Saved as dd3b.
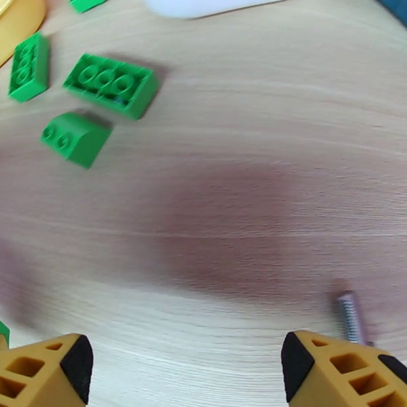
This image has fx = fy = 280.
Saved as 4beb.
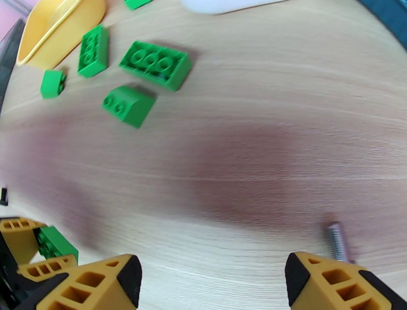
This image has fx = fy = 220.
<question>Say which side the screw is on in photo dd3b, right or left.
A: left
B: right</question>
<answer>B: right</answer>
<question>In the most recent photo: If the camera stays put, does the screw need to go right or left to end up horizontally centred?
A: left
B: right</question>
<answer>A: left</answer>
